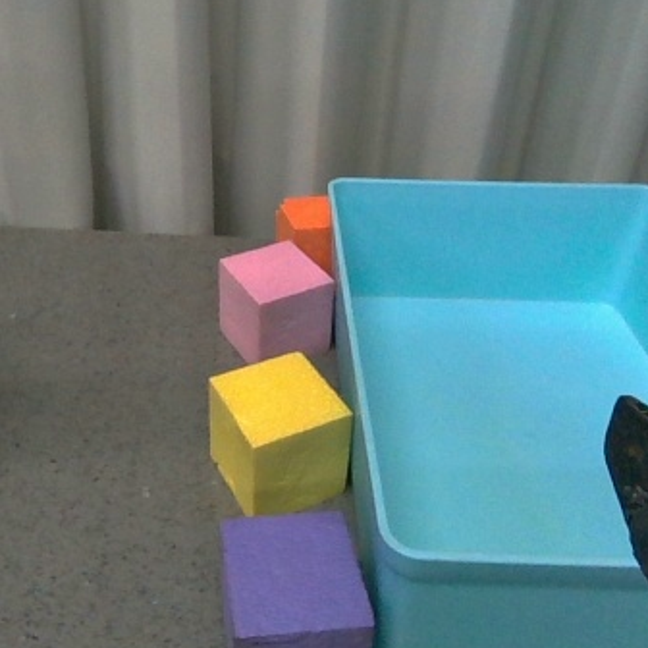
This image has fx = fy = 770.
1. How far ahead of your fingertips is the purple cube at <299, 620>, counting only the way the gripper faces in m?
0.118 m
2. Where do I need to move, side to side and up and down, to be pointing at the purple cube at <299, 620> in m?
right: 0.027 m and down: 0.219 m
